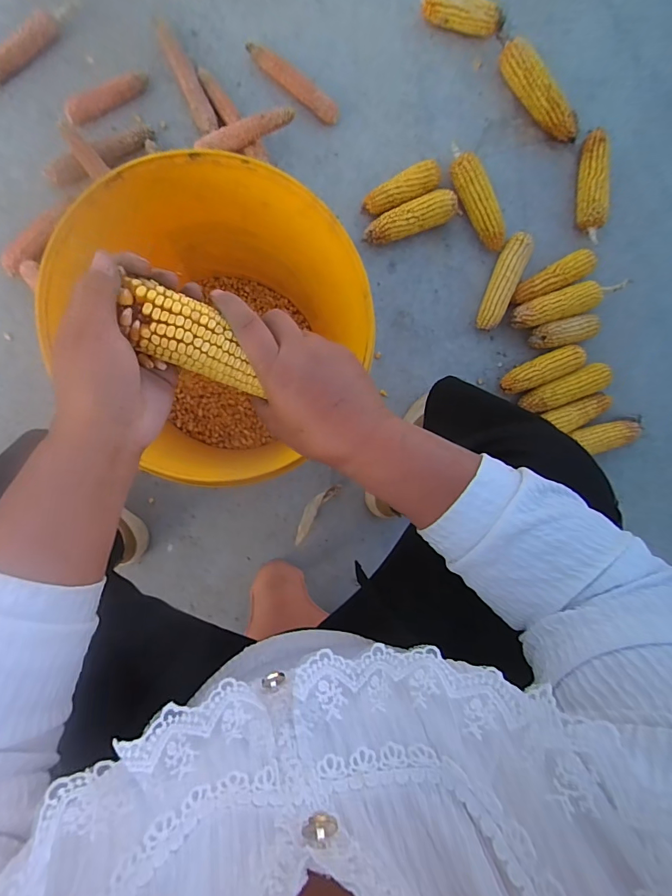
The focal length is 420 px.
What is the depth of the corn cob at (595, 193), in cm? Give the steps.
Endpoints: (594, 129), (594, 244)
Physical size ≈ 21.3 cm
Size in the image = 244 - 129 = 115 px
Depth = focal length * physical size / size in the image = 420 * 21.3 / 115 = 77.8 cm
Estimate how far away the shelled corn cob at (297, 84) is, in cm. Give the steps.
Endpoints: (247, 43), (337, 120)
Physical size ≈ 19.6 cm
Size in the image = sqrt((337 - 247)^2 + (120 - 43)^2) = 118 px
Depth = focal length * physical size / size in the image = 420 * 19.6 / 118 = 69.8 cm
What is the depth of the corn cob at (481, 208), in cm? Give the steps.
Endpoints: (455, 151), (499, 251)
Physical size ≈ 19.4 cm
Size in the image = sqrt((499 - 455)^2 + (251 - 151)^2) = 109 px
Depth = focal length * physical size / size in the image = 420 * 19.4 / 109 = 74.8 cm
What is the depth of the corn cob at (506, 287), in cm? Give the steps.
Endpoints: (524, 232), (481, 330)
Physical size ≈ 19.3 cm
Size in the image = sqrt((524 - 481)^2 + (330 - 232)^2) = 107 px
Depth = focal length * physical size / size in the image = 420 * 19.3 / 107 = 75.8 cm
